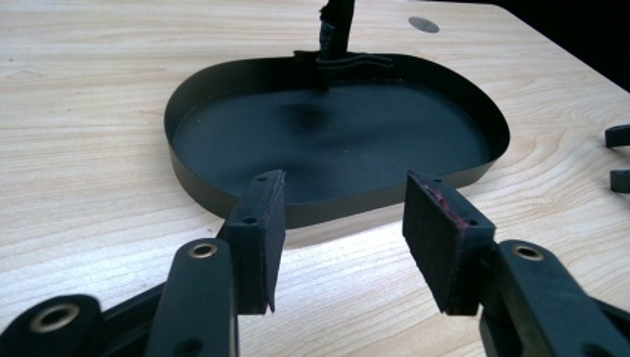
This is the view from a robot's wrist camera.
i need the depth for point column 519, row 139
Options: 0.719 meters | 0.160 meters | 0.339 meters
0.339 meters

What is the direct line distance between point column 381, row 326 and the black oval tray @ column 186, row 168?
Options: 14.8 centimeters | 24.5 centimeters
14.8 centimeters

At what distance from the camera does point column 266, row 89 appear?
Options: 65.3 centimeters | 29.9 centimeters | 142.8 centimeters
29.9 centimeters

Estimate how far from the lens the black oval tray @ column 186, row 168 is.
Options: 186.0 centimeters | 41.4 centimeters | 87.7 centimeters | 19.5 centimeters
19.5 centimeters

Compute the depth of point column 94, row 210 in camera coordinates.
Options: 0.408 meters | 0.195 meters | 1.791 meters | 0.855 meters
0.195 meters

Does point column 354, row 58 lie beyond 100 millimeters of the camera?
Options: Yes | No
Yes

